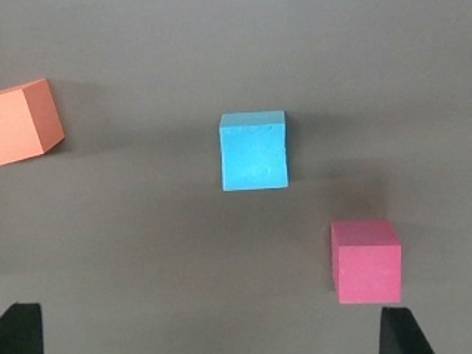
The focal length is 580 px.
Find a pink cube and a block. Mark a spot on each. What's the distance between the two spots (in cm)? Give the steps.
Pink cube: pixel (366, 245), depth ≈ 52.8 cm
Block: pixel (14, 125), depth ≈ 51.3 cm
Offset across the image ≈ 33.7 cm
Depth offset = 52.8 - 51.3 = 1.5 cm
Total distance = √(offset across the image² + depth offset²) = √(33.7² + 1.5²) = 33.7 cm
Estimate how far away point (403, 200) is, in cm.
58.1
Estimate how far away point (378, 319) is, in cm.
60.7
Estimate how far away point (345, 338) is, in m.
0.613
